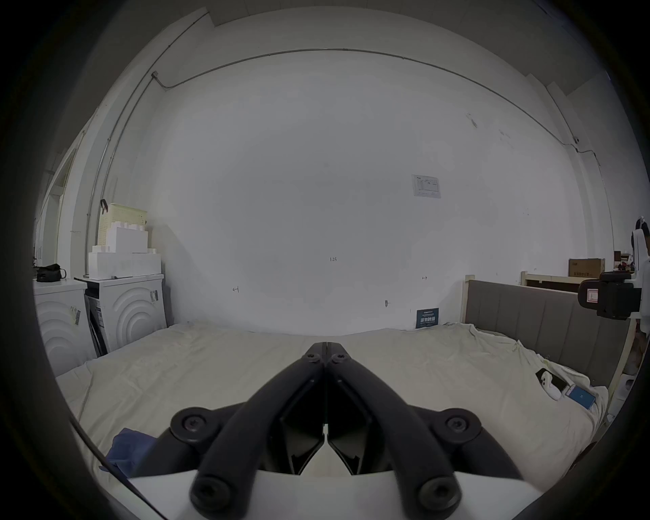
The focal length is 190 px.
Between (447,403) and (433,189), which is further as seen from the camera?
(433,189)

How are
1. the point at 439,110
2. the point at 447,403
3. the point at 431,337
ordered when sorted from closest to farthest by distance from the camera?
the point at 447,403, the point at 431,337, the point at 439,110

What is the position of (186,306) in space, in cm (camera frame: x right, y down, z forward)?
(-105.2, 34.8, 118.2)

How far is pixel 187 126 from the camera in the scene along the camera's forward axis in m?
1.198

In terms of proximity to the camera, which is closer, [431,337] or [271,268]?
[431,337]

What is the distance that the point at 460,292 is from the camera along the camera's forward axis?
1.162 metres

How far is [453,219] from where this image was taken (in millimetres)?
1168

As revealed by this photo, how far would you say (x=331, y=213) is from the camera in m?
1.181

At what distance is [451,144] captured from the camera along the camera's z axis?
1.165 metres

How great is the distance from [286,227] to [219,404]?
3.292 ft

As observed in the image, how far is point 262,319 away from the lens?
3.851ft

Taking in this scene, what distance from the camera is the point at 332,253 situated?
1.179 m

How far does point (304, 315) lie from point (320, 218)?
61.7cm

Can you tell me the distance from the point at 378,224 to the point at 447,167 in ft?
2.530

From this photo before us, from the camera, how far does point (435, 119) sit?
1.168 meters

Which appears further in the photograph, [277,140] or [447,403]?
[277,140]

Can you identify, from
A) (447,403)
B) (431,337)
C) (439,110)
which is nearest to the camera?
(447,403)

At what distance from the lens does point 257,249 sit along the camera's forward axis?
1.182 metres

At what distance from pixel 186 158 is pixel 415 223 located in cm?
188.0

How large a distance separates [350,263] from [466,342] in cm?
81.5

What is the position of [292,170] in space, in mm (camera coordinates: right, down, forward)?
(-223, -602, 1185)

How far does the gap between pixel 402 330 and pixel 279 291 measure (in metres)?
0.821

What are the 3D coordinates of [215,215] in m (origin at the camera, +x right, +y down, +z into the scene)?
(-0.778, -0.318, 1.187)
